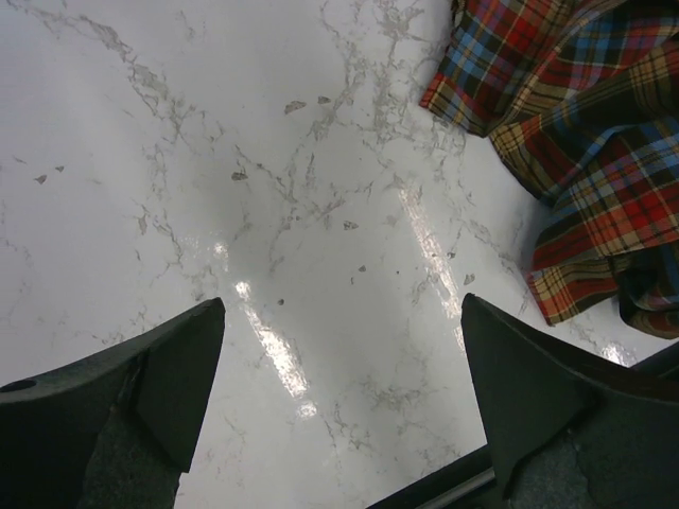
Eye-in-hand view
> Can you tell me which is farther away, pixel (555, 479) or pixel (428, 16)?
Pixel (428, 16).
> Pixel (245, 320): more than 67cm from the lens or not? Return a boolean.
False
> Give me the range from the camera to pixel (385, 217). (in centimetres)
30.9cm.
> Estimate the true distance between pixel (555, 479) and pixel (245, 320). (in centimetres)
24.6cm.
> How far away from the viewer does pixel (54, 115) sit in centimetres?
26.4cm.
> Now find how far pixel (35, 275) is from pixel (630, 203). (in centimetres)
39.6cm.
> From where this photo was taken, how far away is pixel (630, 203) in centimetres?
26.9cm.
